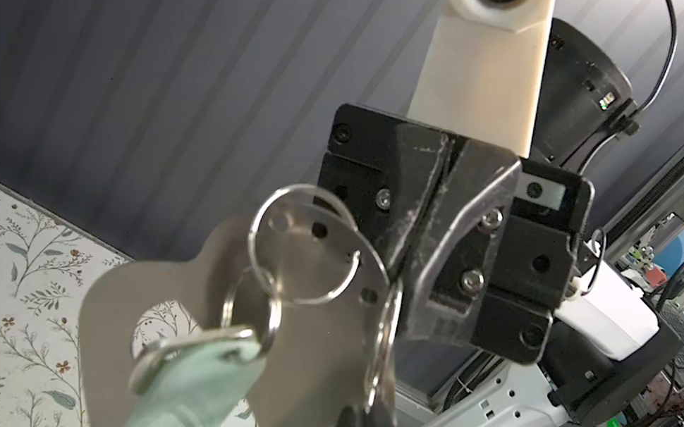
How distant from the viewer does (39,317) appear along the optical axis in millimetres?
583

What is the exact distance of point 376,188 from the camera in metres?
0.178

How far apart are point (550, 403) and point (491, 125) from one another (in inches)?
15.24

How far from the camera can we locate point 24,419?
50.5cm

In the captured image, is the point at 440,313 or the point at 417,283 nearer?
the point at 417,283

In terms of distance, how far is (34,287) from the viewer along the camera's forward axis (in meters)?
0.603

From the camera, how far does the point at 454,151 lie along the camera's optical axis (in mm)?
158

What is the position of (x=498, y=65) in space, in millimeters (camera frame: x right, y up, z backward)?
(54, 47, -156)

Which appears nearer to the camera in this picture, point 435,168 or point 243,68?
point 435,168

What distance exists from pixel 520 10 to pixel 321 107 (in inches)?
20.50

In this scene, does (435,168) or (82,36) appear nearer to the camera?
(435,168)

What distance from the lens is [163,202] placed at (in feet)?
2.404

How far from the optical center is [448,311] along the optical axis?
0.541 feet

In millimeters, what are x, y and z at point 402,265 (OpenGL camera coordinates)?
(17, -12, -127)

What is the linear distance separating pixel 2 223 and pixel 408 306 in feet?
2.222

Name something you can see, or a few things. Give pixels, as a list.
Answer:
- keyring (124, 311)
- ring (381, 354)
- key (182, 399)

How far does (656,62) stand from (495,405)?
0.484m

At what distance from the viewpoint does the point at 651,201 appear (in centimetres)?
70.2
